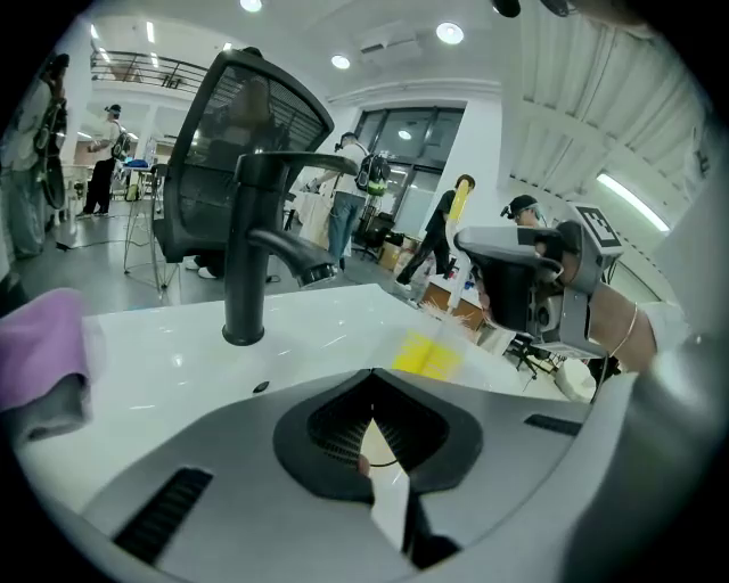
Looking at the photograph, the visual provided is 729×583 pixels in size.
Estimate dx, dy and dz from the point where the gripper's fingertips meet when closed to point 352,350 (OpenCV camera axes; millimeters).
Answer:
(-26, 34, 125)

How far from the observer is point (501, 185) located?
2.441 m

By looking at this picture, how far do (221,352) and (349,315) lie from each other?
198mm

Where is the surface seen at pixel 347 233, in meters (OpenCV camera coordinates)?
(-0.198, -0.624, 1.899)

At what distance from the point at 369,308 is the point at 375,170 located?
1.614 meters

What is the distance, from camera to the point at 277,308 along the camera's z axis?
0.754 ft

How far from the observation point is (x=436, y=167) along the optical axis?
3.392 m

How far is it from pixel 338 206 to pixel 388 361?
177.7 cm

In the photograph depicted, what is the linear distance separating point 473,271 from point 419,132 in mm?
5404

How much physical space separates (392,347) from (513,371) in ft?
0.938

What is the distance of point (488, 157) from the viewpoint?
2488 millimetres

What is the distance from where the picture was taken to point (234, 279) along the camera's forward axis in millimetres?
134

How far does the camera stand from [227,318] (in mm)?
149

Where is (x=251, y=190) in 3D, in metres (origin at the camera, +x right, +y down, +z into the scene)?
(-0.089, -0.077, 0.109)

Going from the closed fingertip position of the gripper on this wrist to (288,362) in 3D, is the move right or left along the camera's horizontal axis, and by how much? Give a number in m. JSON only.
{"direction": "left", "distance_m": 0.093}

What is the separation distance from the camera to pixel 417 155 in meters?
3.613

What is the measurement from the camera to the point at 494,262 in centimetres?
15.4

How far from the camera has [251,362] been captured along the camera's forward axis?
14.8 centimetres

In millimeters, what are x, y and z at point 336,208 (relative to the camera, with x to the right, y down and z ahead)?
(-304, -845, 1709)

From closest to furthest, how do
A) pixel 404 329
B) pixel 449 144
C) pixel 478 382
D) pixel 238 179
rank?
1. pixel 238 179
2. pixel 478 382
3. pixel 404 329
4. pixel 449 144

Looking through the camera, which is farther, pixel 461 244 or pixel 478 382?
pixel 478 382

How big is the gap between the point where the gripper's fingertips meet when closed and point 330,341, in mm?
135

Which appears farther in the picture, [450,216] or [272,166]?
[450,216]

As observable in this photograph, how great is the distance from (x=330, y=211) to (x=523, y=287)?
190.9cm

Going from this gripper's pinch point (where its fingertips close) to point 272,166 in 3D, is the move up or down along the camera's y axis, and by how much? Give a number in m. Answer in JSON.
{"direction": "up", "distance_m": 0.147}

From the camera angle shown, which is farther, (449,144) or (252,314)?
(449,144)

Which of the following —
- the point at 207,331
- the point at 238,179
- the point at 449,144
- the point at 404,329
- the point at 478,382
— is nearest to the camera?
the point at 238,179
